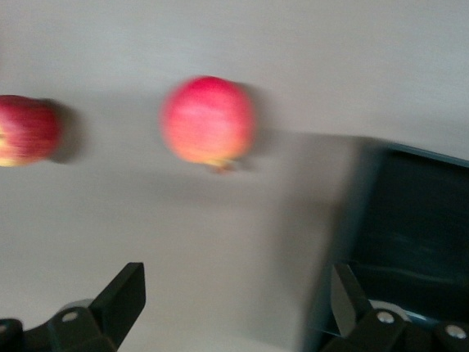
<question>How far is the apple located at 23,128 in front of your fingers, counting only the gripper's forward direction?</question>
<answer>14.1 cm.</answer>
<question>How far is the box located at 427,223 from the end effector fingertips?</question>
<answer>22.6 cm.</answer>
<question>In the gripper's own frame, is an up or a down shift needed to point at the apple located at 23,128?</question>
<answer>Up.</answer>
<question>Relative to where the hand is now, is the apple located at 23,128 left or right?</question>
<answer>Left.</answer>
